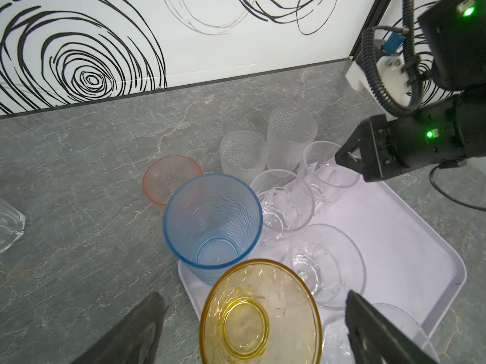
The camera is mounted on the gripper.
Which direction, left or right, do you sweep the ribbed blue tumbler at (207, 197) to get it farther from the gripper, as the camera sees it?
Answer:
left
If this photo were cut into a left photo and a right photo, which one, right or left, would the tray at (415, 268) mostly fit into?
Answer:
right
